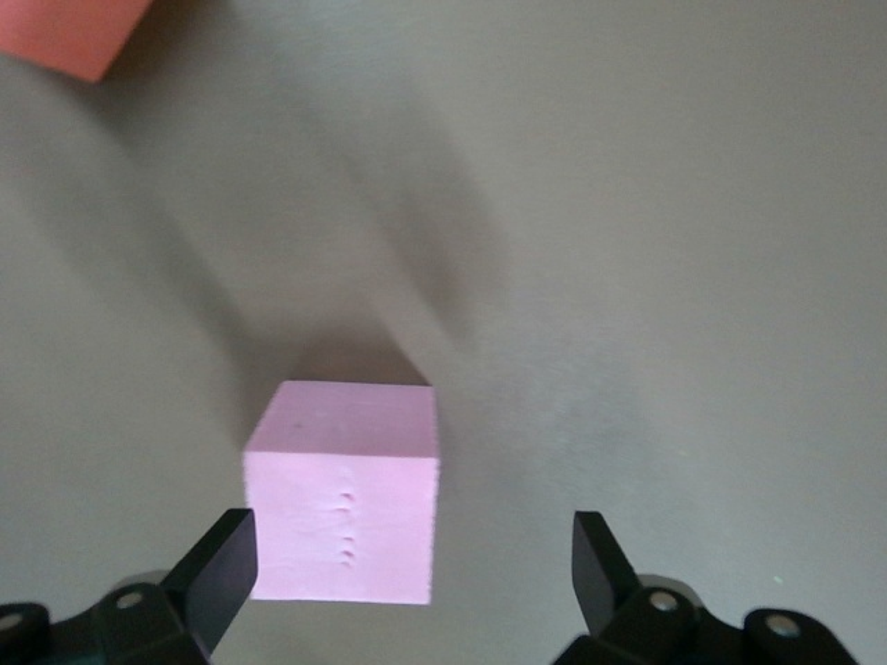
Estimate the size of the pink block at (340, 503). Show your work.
True size ≈ 8.1 cm
Endpoints: (337, 600), (344, 383)
Size in pixels = √((344 − 337)² + (600 − 383)²) = 217 px
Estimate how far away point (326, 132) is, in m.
0.20
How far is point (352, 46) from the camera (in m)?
0.19
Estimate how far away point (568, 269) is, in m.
0.22
